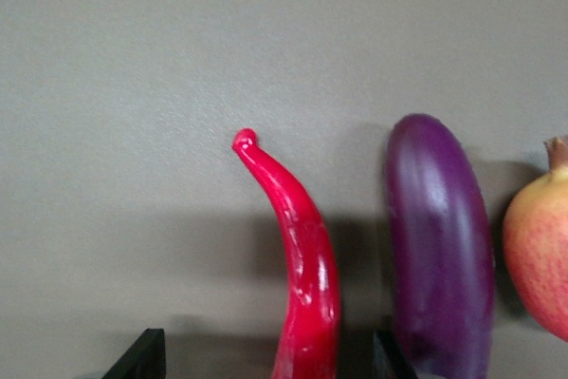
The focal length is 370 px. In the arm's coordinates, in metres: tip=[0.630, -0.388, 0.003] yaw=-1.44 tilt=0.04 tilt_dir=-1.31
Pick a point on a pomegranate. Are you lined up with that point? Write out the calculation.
Pomegranate: pixel (548, 223)
Where the gripper would land: (270, 327)
Offset right in the picture ≈ 0.102 m
Offset up in the picture ≈ 0.054 m
Picture right, in the arm's axes = (cos(yaw), sin(yaw)) = (cos(-1.44), sin(-1.44)) = (0.130, -0.991)
Picture up, in the arm's axes = (-sin(yaw), cos(yaw)) = (0.991, 0.130)
Move = offset right × picture right + offset up × picture up = 0.102 × (0.130, -0.991) + 0.054 × (0.991, 0.130) = (0.067, -0.094) m
Target = tip + move = (0.630, -0.388) + (0.067, -0.094) = (0.697, -0.482) m
Distance to move = √(0.067² + (-0.094)²) = 0.115 m
Lined up (within 0.02 m)? 0.115 ≥ 0.02, so no
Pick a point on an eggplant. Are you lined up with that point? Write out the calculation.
Eggplant: pixel (443, 256)
Where the gripper would land: (270, 327)
Offset right in the picture ≈ 0.068 m
Offset up in the picture ≈ 0.040 m
Picture right, in the arm's axes = (cos(yaw), sin(yaw)) = (cos(-1.44), sin(-1.44)) = (0.130, -0.991)
Picture up, in the arm's axes = (-sin(yaw), cos(yaw)) = (0.991, 0.130)
Move = offset right × picture right + offset up × picture up = 0.068 × (0.130, -0.991) + 0.040 × (0.991, 0.130) = (0.048, -0.062) m
Target = tip + move = (0.630, -0.388) + (0.048, -0.062) = (0.678, -0.450) m
Distance to move = √(0.048² + (-0.062)²) = 0.078 m
Lined up (within 0.02 m)? 0.078 ≥ 0.02, so no
